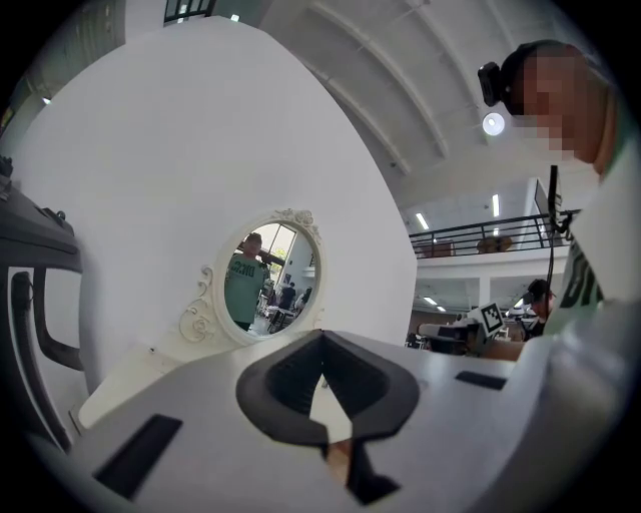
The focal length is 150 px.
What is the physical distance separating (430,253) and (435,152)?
3.496m

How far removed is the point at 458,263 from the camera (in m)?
2.583

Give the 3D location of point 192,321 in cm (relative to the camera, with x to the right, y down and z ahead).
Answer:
(-48.0, 24.0, 44.3)

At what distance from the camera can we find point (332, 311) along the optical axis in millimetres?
848

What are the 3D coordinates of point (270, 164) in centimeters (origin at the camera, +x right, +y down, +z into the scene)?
(-24.4, -46.2, 66.0)

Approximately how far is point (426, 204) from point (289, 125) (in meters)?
5.625

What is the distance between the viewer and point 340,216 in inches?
36.27

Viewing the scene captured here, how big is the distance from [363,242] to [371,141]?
501.3 cm

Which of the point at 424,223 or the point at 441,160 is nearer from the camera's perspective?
the point at 441,160

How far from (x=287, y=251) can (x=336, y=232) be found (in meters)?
0.321

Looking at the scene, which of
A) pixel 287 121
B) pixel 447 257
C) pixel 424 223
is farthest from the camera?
pixel 424 223

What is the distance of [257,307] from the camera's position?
2.101 feet

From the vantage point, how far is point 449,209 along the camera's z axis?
4.294 m

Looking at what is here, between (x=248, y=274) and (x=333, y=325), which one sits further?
(x=333, y=325)

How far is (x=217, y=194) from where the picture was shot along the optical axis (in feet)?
1.709

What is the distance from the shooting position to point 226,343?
0.512 metres

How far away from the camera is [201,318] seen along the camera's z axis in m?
0.467

